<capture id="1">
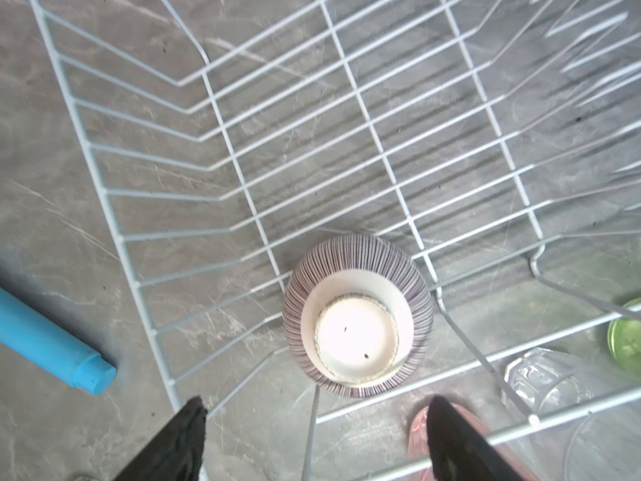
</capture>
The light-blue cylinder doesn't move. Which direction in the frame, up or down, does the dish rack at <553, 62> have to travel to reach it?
Down.
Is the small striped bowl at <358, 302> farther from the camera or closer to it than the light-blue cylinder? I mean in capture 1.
Closer.
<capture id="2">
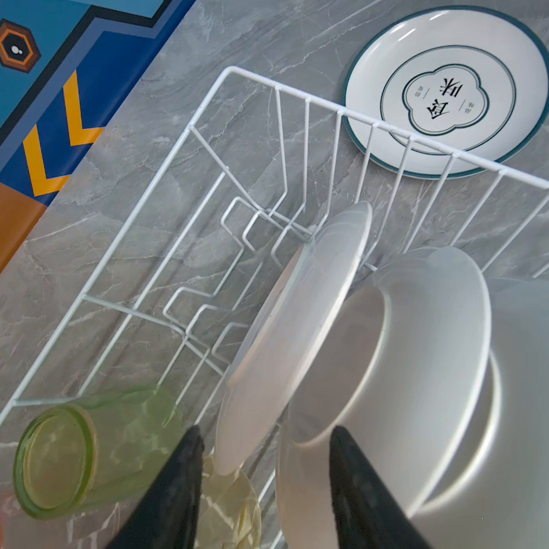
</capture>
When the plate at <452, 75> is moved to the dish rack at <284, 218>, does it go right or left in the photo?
Left.
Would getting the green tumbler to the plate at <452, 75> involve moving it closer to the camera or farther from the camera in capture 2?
Farther.
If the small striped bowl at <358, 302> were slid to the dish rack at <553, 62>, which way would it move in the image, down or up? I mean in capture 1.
Up.
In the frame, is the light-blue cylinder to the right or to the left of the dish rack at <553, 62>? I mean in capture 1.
Left.
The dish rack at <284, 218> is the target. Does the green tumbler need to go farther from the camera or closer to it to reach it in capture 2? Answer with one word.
Farther.
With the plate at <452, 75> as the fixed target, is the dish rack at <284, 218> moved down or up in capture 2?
Up.
